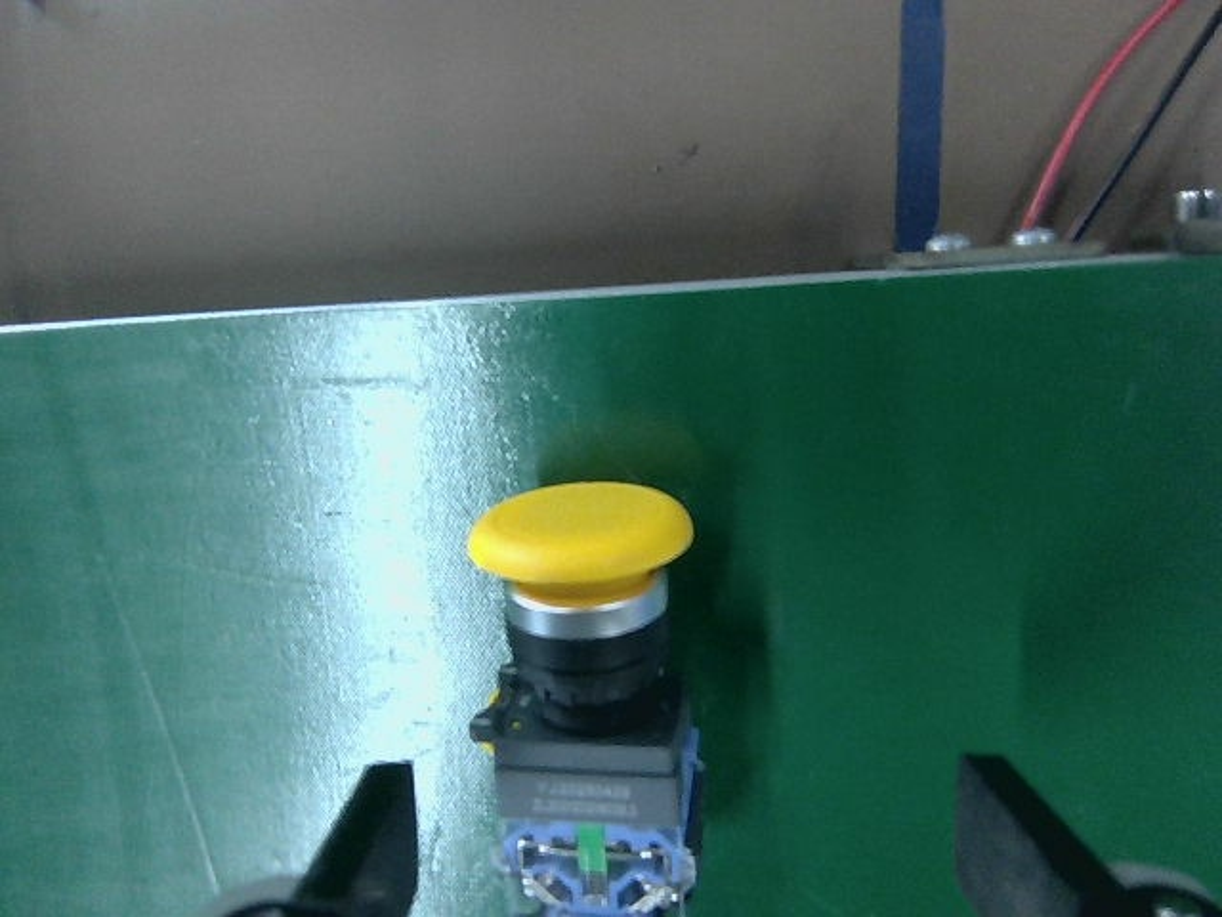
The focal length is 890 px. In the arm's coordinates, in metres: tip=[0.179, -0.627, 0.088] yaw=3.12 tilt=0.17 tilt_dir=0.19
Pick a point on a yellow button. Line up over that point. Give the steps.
Yellow button: pixel (579, 545)
Spot straight below the gripper: (680, 778)
Offset right in the image ≈ -0.016 m
Offset up in the image ≈ 0.045 m
Image right, in the arm's axes = (cos(yaw), sin(yaw)) = (cos(3.12), sin(3.12)) = (-1.000, 0.022)
Image up, in the arm's axes = (-sin(yaw), cos(yaw)) = (-0.022, -1.000)
Move = offset right × image right + offset up × image up = -0.016 × (-1.000, 0.022) + 0.045 × (-0.022, -1.000) = (0.015, -0.045) m
New position = tip + move = (0.179, -0.627) + (0.015, -0.045) = (0.194, -0.672) m
Length of the move = √(0.015² + (-0.045)²) = 0.047 m
Lined up already (within 0.02 m)? 0.047 ≥ 0.02, so no
